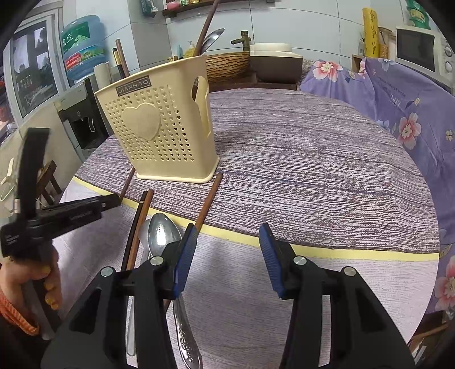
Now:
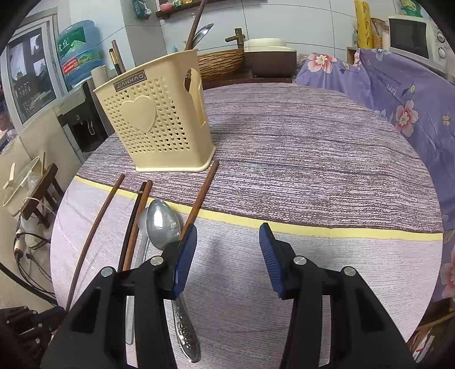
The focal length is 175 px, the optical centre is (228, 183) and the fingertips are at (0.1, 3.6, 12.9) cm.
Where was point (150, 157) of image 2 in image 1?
[152, 165]
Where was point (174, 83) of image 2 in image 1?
[180, 92]
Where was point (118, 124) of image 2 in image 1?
[119, 130]
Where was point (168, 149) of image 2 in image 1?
[171, 159]
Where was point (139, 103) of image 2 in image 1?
[142, 110]
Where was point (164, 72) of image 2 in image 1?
[171, 80]
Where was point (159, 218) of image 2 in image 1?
[161, 233]
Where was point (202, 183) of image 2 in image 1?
[205, 197]
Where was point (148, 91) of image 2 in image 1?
[152, 98]
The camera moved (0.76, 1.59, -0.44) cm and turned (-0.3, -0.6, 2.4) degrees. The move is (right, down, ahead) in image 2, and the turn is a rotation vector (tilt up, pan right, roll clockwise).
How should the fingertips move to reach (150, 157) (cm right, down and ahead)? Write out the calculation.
Same point in image 1: (152, 165)
Lens distortion: too large to triangulate
Depth ≈ 23.7 cm
Right of the camera ≈ -11.3 cm
Down from the camera ≈ -3.8 cm
From the fingertips = (right, down, depth) - fingertips = (-11.3, -3.8, 23.7) - (0.1, 3.6, 12.9) = (-11.4, -7.4, 10.8) cm
Between the fingers? no
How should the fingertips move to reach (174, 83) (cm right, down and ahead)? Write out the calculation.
Same point in image 1: (180, 92)
Lens distortion: too large to triangulate
Depth ≈ 14.9 cm
Right of the camera ≈ -5.4 cm
Down from the camera ≈ -10.0 cm
From the fingertips = (right, down, depth) - fingertips = (-5.4, -10.0, 14.9) - (0.1, 3.6, 12.9) = (-5.5, -13.6, 2.0) cm
Between the fingers? no
